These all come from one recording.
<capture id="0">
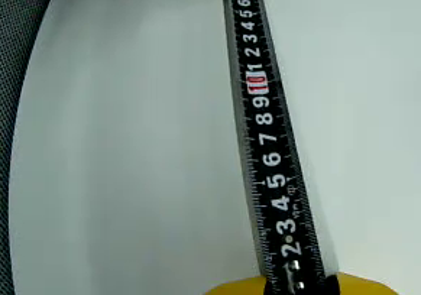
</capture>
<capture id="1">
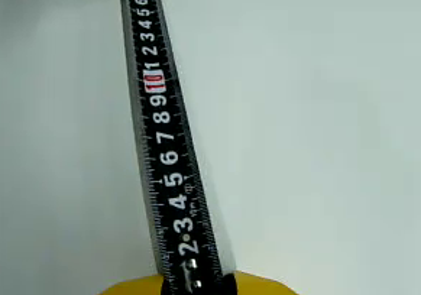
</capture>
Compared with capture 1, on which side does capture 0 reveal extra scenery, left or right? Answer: left
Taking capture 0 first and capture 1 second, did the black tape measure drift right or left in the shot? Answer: left
